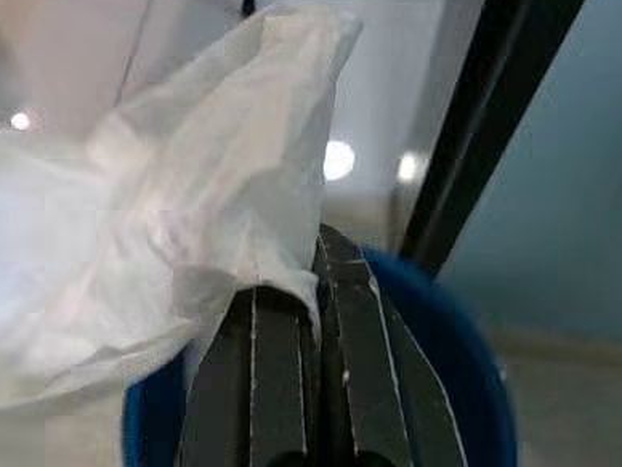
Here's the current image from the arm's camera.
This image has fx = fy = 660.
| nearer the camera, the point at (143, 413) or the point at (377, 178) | point at (143, 413) |
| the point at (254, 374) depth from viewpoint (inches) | 2.8 |
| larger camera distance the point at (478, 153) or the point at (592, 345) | point at (592, 345) |
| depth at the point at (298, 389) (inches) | 2.8 |
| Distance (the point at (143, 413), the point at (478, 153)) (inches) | 12.3 |
